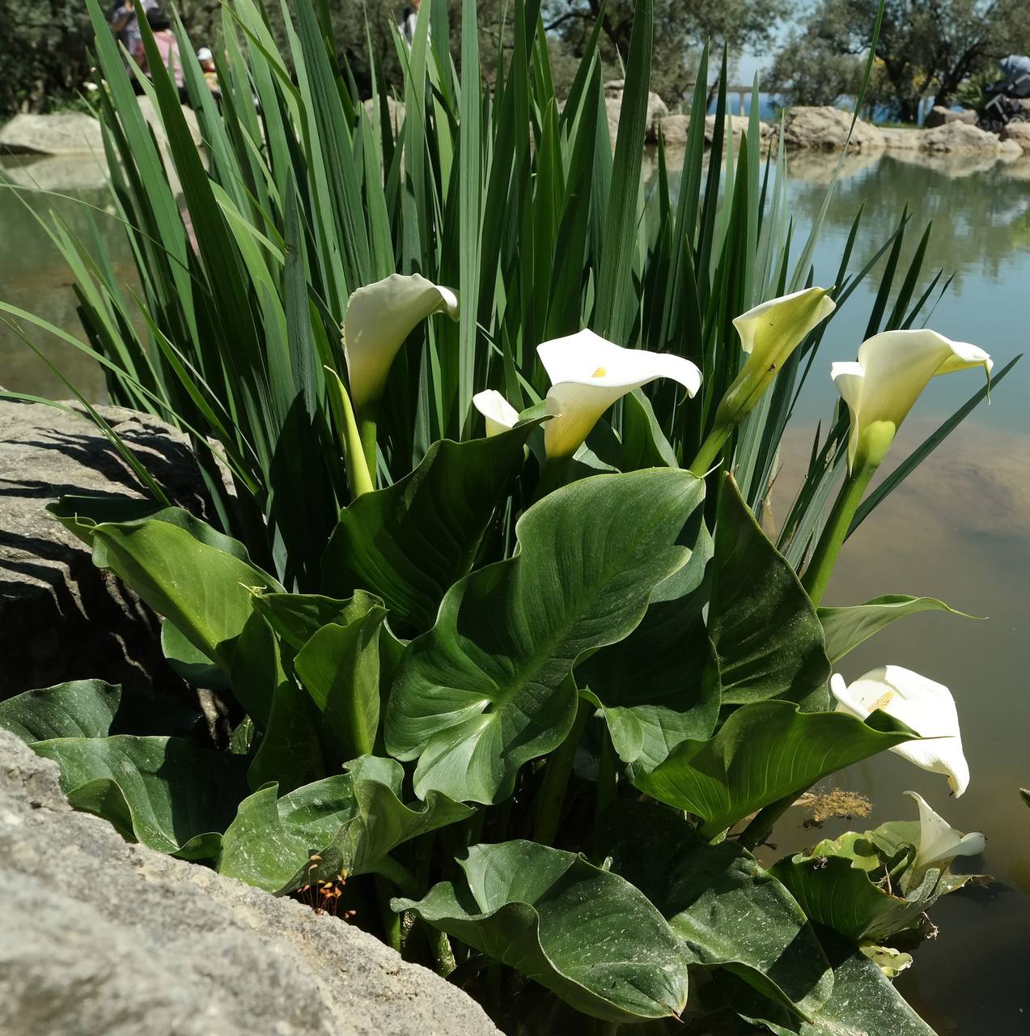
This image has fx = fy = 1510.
range to the white calla lily flower at (599, 382) (m) = 1.06
range to the large green leaf at (534, 630) (m) = 1.11
range to the spot at (31, 562) (m) = 1.29
range to the spot at (142, 751) (m) = 1.12
range to the spot at (226, 277) (m) = 1.19
range to the spot at (303, 609) (m) = 1.08
true distance the white calla lily flower at (599, 382) to the large green leaf at (534, 630) (m) = 0.19
